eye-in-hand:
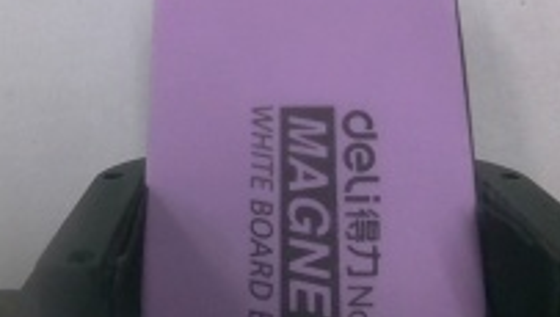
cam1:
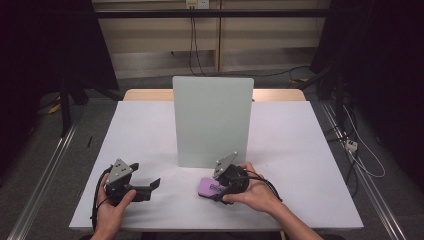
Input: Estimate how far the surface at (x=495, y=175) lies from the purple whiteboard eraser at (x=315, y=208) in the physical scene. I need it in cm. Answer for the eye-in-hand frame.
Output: 2.7 centimetres
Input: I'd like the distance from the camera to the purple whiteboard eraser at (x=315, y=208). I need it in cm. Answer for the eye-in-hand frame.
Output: 7.9 centimetres
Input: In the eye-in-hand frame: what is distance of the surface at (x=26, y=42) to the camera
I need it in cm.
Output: 13.1 centimetres
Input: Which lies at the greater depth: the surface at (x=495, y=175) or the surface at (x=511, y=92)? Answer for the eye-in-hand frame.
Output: the surface at (x=511, y=92)
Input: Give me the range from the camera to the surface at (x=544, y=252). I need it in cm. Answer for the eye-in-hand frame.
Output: 6.8 centimetres
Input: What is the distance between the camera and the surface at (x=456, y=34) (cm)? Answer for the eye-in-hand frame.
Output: 8.6 centimetres
